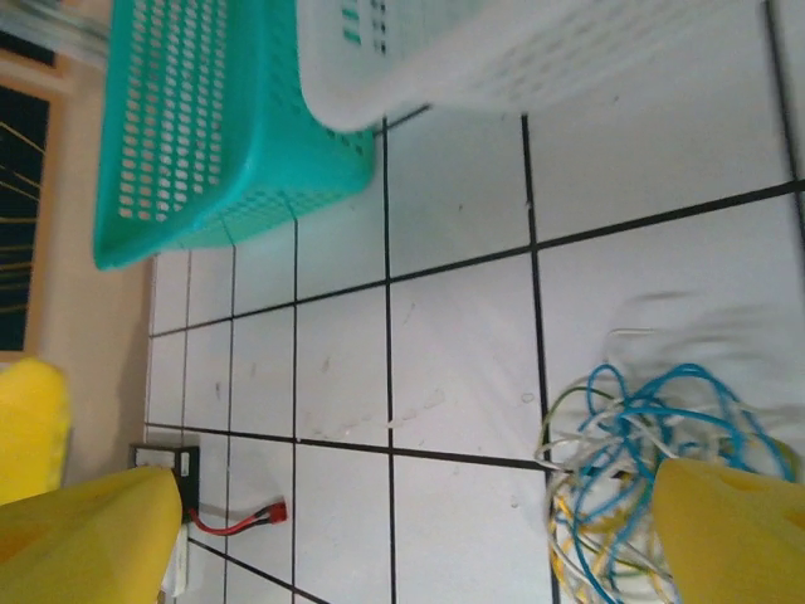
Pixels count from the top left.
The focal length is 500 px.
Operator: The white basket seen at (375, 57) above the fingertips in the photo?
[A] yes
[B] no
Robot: [A] yes
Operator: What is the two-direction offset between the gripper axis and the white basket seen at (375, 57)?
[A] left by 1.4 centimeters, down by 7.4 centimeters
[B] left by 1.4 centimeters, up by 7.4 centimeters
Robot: [B] left by 1.4 centimeters, up by 7.4 centimeters
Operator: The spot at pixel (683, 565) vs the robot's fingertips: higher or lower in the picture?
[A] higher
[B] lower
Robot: [B] lower
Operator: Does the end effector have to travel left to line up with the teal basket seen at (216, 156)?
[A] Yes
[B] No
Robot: [A] Yes
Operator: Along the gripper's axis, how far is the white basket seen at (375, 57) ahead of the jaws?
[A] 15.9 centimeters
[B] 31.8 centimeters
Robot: [A] 15.9 centimeters
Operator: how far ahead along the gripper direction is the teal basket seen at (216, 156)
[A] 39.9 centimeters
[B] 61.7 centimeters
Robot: [A] 39.9 centimeters
